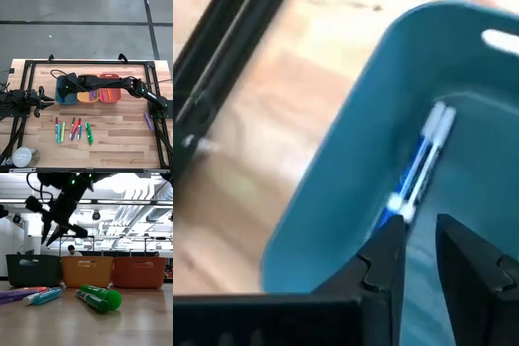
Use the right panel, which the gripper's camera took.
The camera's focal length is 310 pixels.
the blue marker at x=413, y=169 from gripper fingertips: 123 mm
